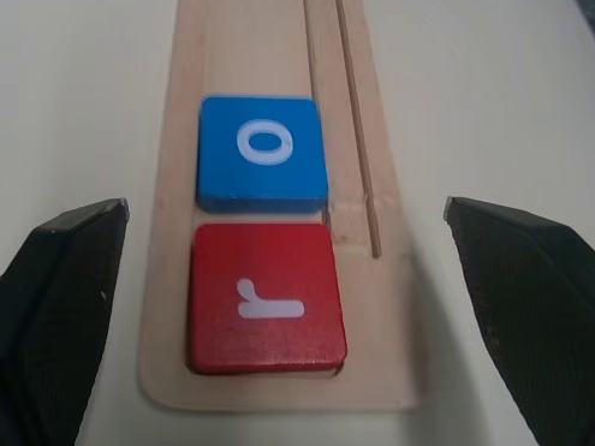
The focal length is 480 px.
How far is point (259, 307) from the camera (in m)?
0.102
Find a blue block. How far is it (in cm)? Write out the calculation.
Location: (261, 147)
Endpoints: (198, 154), (323, 154)
Span in pixels = 323 - 198 = 125 px
True span ~ 3.3 cm
Depth = focal length * true span / span in pixels = 480 * 3.3 / 125 = 12.7 cm
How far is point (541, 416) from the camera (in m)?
0.072
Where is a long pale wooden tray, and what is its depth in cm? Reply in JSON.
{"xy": [271, 21], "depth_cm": 17.1}
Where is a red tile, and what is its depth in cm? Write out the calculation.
Location: (285, 323)
Endpoints: (191, 299), (338, 295)
Span in pixels = sqrt((338 - 191)**2 + (299 - 295)**2) = 147 px
True span ~ 3.2 cm
Depth = focal length * true span / span in pixels = 480 * 3.2 / 147 = 10.4 cm
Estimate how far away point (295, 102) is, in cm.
13.3
